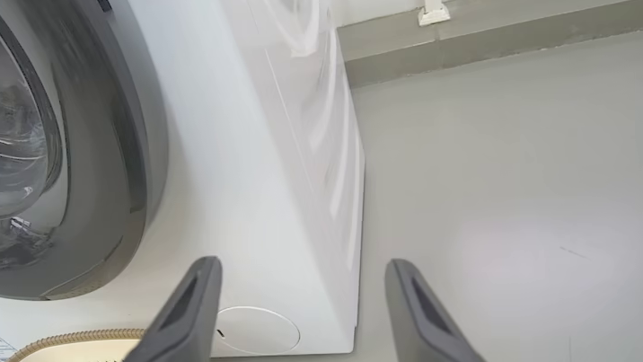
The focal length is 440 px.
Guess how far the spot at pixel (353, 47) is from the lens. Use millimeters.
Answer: 1100mm.
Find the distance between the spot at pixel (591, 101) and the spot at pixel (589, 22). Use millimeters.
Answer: 266mm.
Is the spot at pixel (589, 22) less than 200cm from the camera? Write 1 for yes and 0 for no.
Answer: 1
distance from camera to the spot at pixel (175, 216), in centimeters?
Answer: 39.4cm.
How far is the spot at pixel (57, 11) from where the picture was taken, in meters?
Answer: 0.241m.
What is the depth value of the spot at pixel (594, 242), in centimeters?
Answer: 57.9cm.
